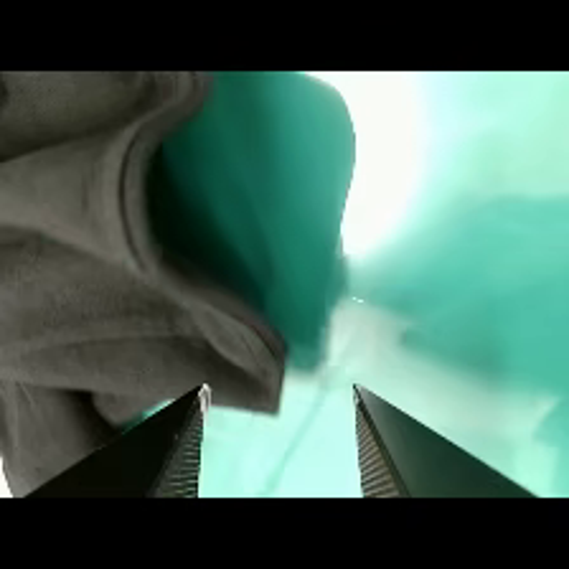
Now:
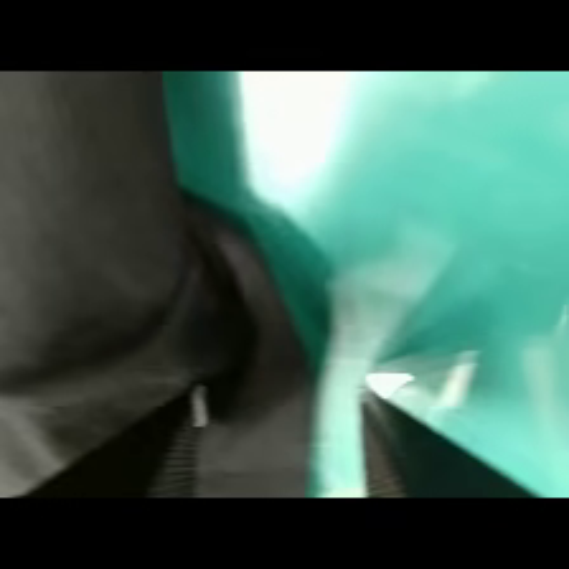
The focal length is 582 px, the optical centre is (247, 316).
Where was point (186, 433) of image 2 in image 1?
on the gripper
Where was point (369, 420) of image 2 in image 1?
on the gripper
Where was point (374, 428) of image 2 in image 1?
on the gripper
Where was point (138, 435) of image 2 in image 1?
on the gripper
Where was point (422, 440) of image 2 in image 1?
on the gripper
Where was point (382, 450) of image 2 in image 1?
on the gripper
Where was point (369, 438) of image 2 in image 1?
on the gripper
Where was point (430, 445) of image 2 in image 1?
on the gripper
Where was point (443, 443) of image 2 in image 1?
on the gripper
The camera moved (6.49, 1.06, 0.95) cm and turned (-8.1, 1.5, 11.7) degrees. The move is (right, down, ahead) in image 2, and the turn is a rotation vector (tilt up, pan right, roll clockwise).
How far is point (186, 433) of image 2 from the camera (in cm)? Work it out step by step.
Same point in image 1: it moves with the camera, so can't triangulate
Depth ≈ 14.4 cm
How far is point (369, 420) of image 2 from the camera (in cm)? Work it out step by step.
Same point in image 1: it moves with the camera, so can't triangulate
Depth ≈ 14.4 cm
